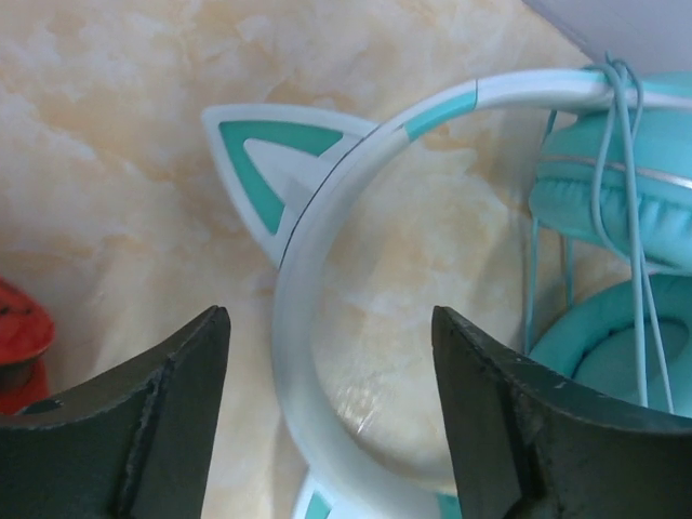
### how far away is the spot at pixel x=53, y=123 from the camera in this shot
Tell me briefly.
About 0.15 metres from the camera.

### What's the distance to the spot at pixel x=465, y=467 from the camera position? Tell me briefly.
Depth: 0.11 metres.

### camera to the spot at pixel x=400, y=172 distance pls
Answer in a sentence.
The depth is 0.18 metres.

### Depth order question: does the spot at pixel x=575, y=418 come after the spot at pixel x=386, y=399 going away from the camera?
No

### What's the distance between the spot at pixel x=400, y=172 and the spot at pixel x=53, y=123? Answer in a sentence.
They're about 0.12 metres apart.

### How much distance separates the camera from the spot at pixel x=532, y=273? Answer in a sentence.
It's about 0.20 metres away.

